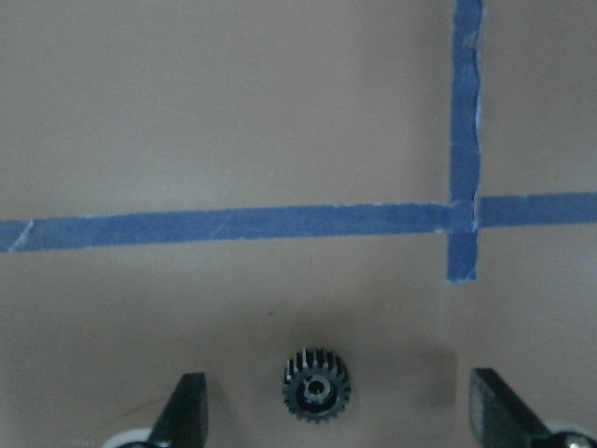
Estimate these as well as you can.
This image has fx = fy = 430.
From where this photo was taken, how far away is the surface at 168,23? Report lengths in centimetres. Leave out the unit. 12.6
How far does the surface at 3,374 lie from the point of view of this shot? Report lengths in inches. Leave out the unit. 5.6
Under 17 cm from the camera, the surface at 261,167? Yes
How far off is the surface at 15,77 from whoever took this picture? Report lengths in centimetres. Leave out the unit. 12.8
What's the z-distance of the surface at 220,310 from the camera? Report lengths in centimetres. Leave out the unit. 14.1
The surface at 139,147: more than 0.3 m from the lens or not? No
